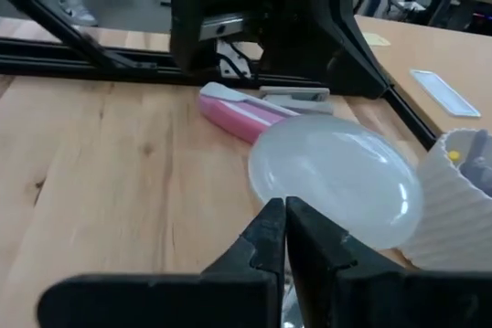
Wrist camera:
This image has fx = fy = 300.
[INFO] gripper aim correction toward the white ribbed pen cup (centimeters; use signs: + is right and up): 18, -9
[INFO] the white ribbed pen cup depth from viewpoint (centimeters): 26
